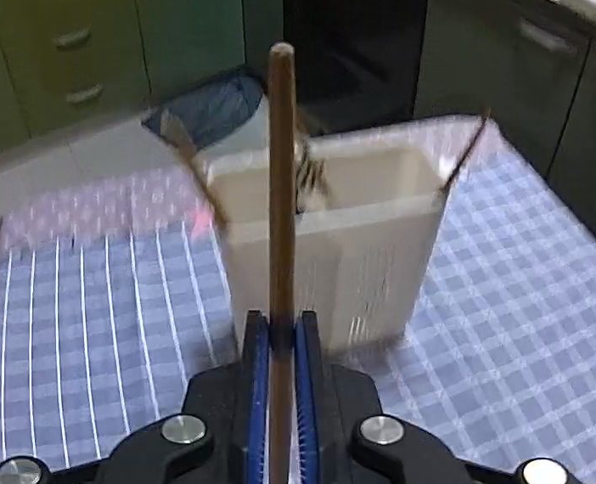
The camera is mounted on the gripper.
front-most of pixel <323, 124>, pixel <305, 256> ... pixel <305, 256>
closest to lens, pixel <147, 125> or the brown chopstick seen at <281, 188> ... the brown chopstick seen at <281, 188>
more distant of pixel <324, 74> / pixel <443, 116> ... pixel <324, 74>
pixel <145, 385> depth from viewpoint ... 392 millimeters
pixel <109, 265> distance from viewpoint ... 477 millimeters
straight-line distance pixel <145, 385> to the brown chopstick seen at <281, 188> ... 327 millimeters
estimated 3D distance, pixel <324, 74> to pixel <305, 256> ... 1362 millimeters
